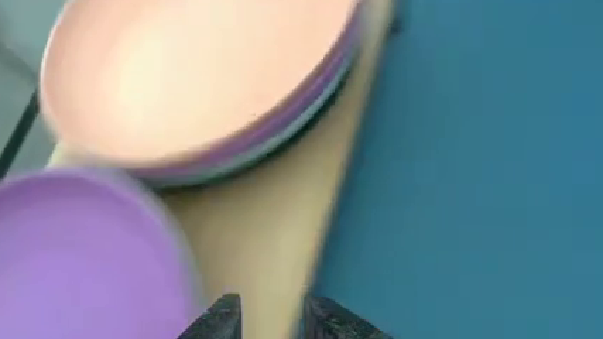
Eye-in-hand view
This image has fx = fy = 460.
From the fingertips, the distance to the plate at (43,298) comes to 16.5 cm.
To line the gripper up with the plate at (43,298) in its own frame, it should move 10.9 cm to the left and 5.3 cm down.
